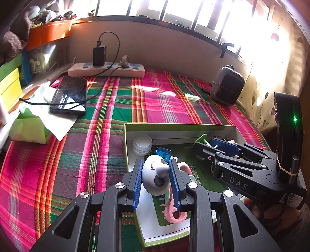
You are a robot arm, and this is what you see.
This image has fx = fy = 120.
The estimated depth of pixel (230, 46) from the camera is 14.5 inches.
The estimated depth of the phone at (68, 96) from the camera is 7.4 inches.
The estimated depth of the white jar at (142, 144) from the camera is 6.3 inches.
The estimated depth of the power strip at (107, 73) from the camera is 12.3 inches.
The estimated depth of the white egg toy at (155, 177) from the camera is 4.2 inches.
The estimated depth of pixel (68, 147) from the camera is 5.7 inches.
